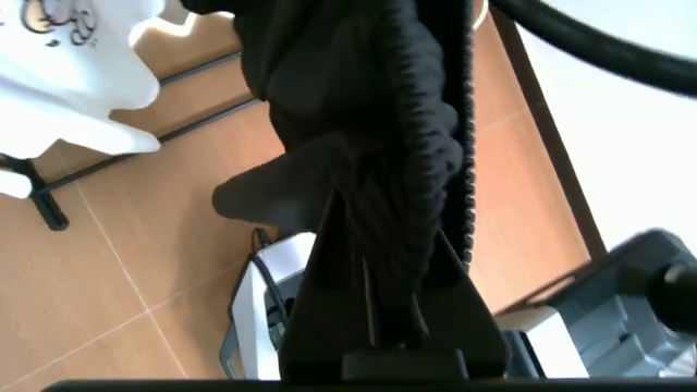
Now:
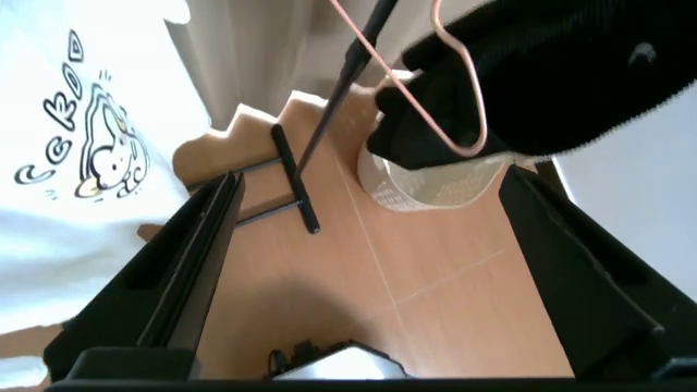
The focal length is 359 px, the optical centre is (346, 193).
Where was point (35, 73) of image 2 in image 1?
out of view
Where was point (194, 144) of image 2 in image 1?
[154, 42]
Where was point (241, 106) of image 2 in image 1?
out of view
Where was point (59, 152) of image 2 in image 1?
out of view
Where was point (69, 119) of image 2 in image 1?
out of view
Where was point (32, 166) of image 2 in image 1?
out of view
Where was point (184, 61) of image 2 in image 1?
out of view
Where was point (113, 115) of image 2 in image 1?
out of view
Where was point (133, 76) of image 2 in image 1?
out of view
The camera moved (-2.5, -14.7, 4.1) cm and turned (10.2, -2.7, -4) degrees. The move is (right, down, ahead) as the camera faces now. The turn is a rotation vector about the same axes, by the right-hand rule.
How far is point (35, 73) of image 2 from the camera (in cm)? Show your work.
Match in image 1: out of view, so can't triangulate
Estimated depth: about 30.1 cm
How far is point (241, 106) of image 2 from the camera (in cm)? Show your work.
Match in image 1: out of view, so can't triangulate
Estimated depth: about 116.9 cm
